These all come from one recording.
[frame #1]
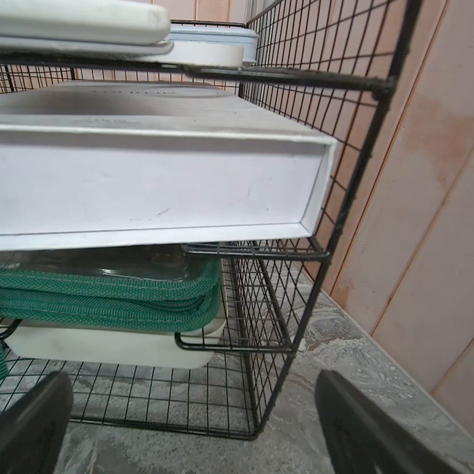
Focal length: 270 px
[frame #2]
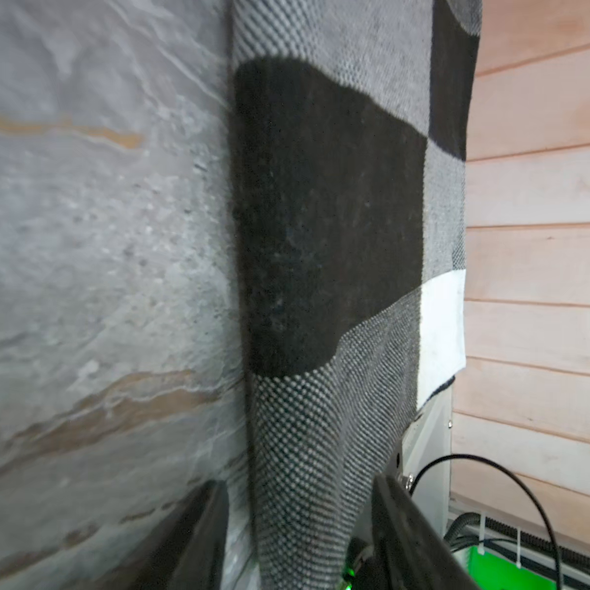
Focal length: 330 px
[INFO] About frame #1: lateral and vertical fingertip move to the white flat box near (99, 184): Left 1.6 inches / up 2.3 inches.
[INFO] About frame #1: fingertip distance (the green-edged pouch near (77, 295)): 3.4 inches.
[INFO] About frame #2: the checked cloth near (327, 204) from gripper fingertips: 2.9 inches.
